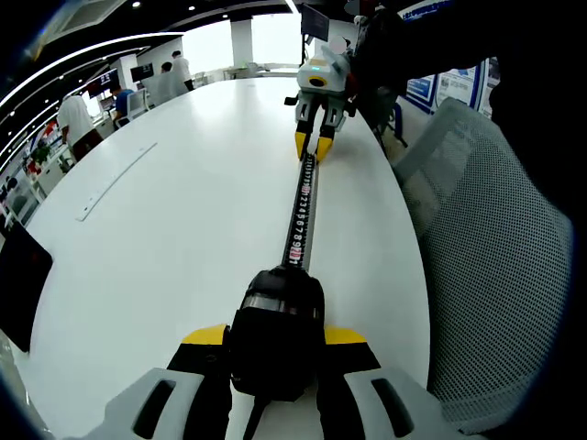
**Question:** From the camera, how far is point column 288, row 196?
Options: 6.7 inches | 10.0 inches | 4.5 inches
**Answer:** 10.0 inches

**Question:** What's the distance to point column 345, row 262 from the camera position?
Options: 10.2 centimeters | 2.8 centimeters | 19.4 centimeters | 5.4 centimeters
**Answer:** 19.4 centimeters

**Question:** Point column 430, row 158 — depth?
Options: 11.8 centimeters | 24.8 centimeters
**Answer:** 24.8 centimeters

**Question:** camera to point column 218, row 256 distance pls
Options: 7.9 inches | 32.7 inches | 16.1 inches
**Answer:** 7.9 inches

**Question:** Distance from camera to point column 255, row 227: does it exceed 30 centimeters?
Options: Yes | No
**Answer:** No

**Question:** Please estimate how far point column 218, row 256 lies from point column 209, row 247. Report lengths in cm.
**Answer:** 1.8 centimeters

